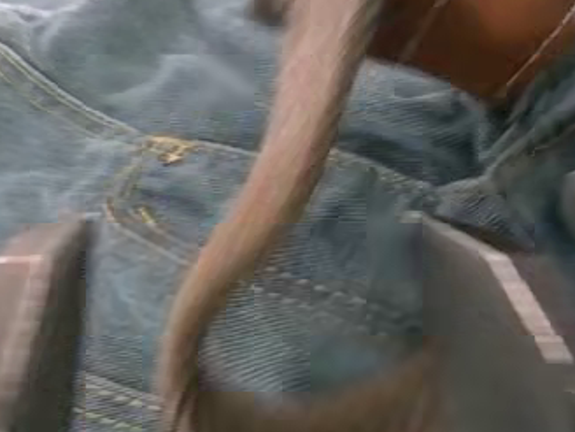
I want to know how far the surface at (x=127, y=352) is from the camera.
That's 15.9 cm.
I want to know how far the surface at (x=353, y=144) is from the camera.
That's 17.7 cm.
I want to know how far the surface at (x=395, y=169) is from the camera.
That's 17.0 cm.
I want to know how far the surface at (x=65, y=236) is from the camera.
That's 8.5 cm.
